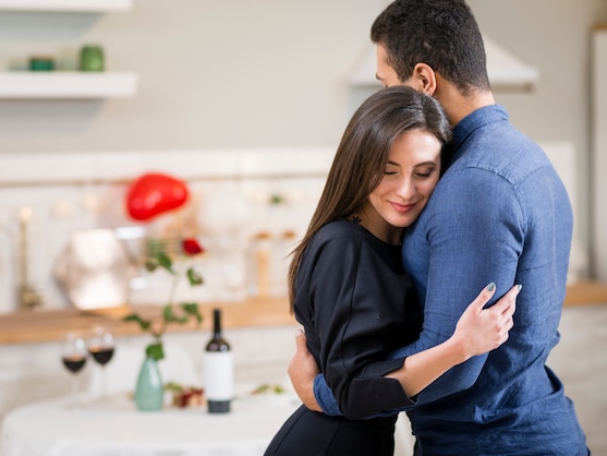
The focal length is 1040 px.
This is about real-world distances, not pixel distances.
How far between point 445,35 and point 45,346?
9.38 ft

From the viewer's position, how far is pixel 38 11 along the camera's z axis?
4.74 m

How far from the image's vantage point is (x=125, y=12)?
487 cm

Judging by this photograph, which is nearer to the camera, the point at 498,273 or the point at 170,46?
the point at 498,273

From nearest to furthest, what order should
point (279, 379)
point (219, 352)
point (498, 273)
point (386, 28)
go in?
1. point (498, 273)
2. point (386, 28)
3. point (219, 352)
4. point (279, 379)

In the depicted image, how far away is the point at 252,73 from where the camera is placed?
5062mm

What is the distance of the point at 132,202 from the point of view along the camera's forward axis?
466 centimetres

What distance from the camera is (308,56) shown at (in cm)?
512

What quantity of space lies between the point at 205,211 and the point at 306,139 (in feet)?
2.25

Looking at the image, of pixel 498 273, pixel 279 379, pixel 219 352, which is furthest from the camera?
pixel 279 379

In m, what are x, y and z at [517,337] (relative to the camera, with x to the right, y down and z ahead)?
(0.35, 0.18, 1.73)

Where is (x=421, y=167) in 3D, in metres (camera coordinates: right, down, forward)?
(0.20, -0.10, 1.75)

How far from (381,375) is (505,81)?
3.48 m

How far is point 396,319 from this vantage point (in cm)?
170

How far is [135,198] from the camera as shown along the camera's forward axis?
15.2ft

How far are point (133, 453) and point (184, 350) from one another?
1.24 metres

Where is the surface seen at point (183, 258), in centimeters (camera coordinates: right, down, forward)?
(-55, 14, 480)

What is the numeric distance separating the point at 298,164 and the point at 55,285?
1297 millimetres

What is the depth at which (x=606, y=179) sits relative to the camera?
536 centimetres

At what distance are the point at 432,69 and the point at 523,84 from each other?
3708 millimetres

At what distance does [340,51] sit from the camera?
5.16 metres

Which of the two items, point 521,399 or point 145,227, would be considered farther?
point 145,227

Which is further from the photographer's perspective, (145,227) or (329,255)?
(145,227)
